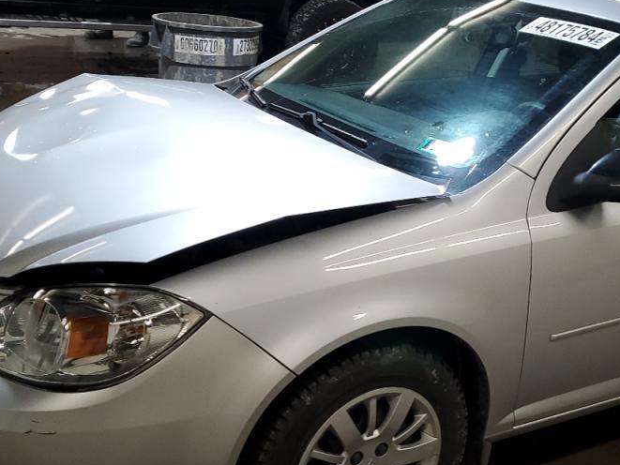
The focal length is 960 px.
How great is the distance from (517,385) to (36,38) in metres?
8.80

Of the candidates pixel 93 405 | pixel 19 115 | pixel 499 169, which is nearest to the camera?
pixel 93 405

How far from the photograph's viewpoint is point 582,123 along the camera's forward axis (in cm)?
247

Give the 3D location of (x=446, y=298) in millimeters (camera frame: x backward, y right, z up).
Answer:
(-2258, 324, -158)

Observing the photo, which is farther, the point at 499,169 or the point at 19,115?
the point at 19,115

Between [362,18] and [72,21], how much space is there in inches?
190

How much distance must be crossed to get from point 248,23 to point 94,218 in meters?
2.95

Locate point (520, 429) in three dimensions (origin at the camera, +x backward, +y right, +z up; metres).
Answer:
(-2.57, 0.57, -0.54)

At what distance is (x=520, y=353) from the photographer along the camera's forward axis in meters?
2.42

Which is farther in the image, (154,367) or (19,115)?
(19,115)

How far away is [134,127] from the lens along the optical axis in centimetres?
270

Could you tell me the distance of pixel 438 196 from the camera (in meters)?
2.32

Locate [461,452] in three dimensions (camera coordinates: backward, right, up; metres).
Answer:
(-2.45, 0.39, -0.57)

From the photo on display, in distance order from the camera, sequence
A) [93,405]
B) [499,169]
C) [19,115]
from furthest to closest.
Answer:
[19,115]
[499,169]
[93,405]

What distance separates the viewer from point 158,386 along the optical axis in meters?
1.99

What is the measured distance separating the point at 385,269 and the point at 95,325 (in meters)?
0.64

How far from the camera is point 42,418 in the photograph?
1970 mm

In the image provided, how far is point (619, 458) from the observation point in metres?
2.97

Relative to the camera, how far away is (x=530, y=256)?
2.36 meters

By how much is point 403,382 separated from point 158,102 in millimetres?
1225

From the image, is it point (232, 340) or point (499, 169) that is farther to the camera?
point (499, 169)

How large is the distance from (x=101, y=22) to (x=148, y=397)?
20.6 ft

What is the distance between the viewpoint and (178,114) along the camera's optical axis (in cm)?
283
